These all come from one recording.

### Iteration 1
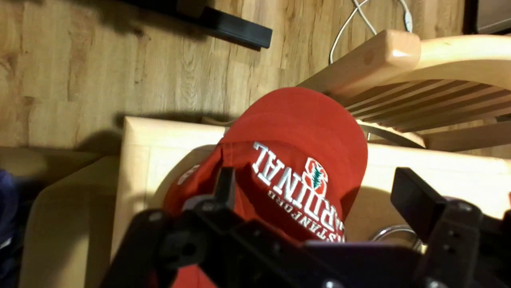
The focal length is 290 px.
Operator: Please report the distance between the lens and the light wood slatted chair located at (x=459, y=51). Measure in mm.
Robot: About 272 mm

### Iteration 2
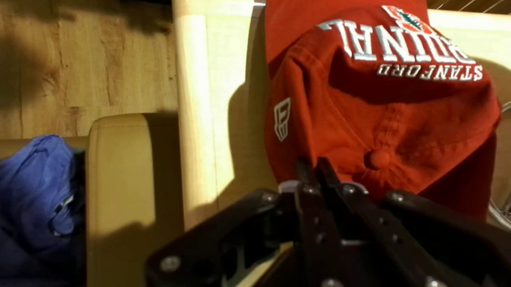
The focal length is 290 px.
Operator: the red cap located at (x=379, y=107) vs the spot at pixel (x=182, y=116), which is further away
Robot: The spot at pixel (x=182, y=116)
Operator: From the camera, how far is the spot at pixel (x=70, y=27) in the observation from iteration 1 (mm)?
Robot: About 913 mm

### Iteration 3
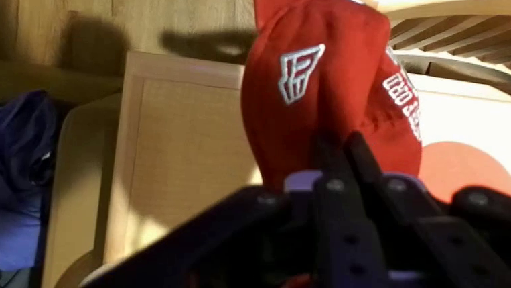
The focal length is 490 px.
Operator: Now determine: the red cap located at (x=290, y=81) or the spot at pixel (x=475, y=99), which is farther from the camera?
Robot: The spot at pixel (x=475, y=99)
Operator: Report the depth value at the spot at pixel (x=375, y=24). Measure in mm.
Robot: About 176 mm
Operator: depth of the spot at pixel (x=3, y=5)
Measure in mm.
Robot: About 1235 mm
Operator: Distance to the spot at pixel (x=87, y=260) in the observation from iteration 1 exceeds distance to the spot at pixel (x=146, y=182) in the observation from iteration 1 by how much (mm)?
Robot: About 54 mm
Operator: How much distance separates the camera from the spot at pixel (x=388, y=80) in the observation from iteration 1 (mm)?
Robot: About 286 mm

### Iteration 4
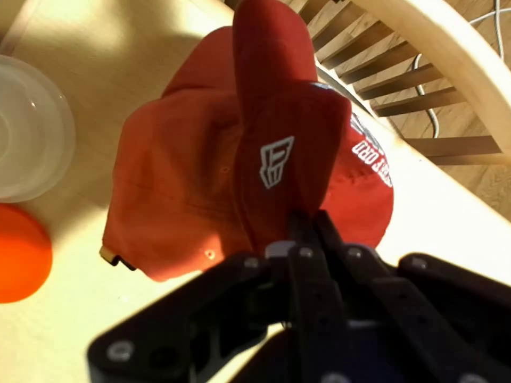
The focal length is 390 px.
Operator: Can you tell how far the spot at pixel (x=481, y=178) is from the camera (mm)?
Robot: About 1466 mm
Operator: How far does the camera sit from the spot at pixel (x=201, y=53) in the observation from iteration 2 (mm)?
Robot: About 227 mm
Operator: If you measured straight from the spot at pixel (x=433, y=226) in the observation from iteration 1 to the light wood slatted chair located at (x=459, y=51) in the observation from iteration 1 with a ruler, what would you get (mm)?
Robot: About 219 mm

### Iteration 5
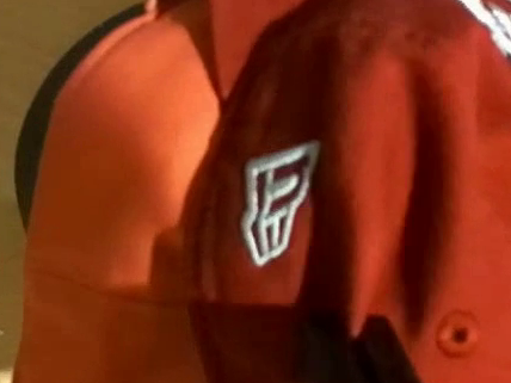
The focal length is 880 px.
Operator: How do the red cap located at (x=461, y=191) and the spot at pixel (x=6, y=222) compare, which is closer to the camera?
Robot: The red cap located at (x=461, y=191)
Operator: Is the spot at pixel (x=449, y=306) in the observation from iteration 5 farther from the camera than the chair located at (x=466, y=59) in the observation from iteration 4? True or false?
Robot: False
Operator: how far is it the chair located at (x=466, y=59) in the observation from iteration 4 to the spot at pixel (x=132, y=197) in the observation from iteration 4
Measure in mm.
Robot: About 417 mm

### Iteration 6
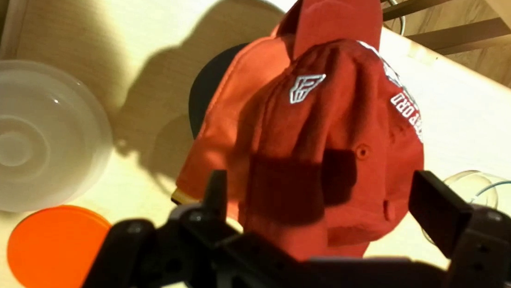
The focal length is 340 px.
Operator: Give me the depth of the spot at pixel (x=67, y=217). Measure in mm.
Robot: About 497 mm
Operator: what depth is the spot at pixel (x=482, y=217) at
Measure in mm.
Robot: About 115 mm
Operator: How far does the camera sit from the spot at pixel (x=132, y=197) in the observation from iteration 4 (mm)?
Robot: About 285 mm
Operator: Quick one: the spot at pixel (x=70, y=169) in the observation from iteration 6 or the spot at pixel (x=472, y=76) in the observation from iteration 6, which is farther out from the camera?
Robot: The spot at pixel (x=472, y=76) in the observation from iteration 6
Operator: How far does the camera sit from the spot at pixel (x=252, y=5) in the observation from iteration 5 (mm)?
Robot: About 193 mm
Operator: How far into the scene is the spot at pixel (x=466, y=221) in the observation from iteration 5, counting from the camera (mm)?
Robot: About 169 mm
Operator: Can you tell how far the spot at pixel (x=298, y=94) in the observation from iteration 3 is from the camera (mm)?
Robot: About 168 mm
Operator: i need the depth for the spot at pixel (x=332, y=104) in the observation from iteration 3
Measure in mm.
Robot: About 163 mm
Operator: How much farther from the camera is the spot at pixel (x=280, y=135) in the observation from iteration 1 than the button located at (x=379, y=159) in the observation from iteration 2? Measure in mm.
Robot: 93 mm
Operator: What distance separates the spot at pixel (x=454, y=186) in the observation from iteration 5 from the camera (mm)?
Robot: About 169 mm
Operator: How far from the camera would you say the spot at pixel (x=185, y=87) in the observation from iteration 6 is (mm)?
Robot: About 481 mm
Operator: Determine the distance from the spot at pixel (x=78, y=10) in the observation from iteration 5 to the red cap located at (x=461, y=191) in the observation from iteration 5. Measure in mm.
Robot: About 326 mm
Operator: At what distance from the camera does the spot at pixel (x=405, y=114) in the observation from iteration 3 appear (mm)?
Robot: About 182 mm
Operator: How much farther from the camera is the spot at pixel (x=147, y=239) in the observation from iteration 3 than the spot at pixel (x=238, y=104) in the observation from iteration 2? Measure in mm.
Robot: 326 mm
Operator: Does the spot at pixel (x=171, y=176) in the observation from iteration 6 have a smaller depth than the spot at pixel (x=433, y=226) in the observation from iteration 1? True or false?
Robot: False
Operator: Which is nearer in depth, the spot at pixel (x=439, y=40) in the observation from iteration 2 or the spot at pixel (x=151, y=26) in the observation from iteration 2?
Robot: The spot at pixel (x=439, y=40) in the observation from iteration 2
